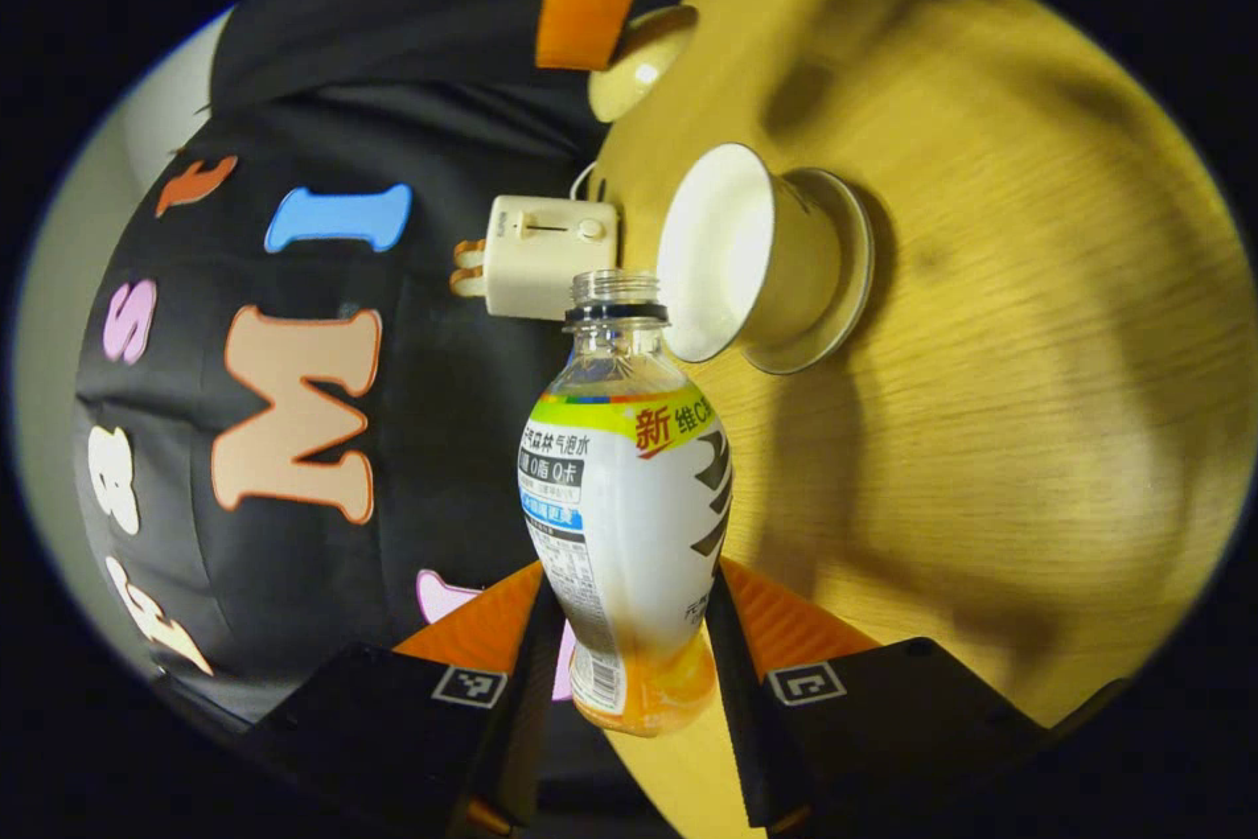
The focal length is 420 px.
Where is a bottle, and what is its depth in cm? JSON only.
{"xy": [627, 476], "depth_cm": 8.9}
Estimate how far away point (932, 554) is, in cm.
10.1
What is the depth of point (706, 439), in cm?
9.8
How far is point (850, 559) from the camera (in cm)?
13.5
